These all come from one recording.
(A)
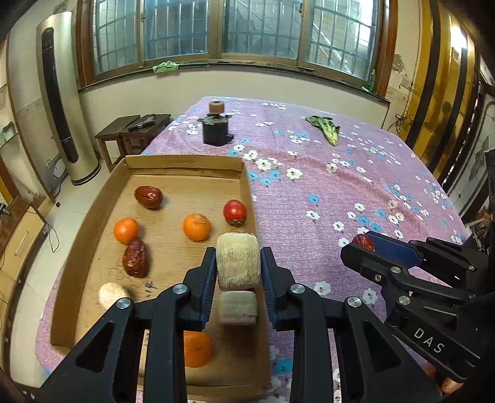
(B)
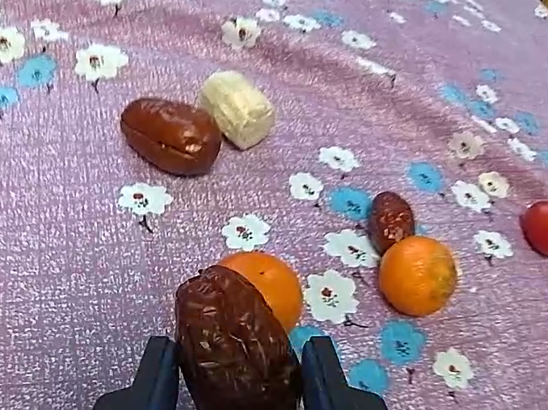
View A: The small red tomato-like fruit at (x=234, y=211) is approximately 0.03 m in width.
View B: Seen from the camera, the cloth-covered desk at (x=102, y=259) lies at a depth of 0.18 m.
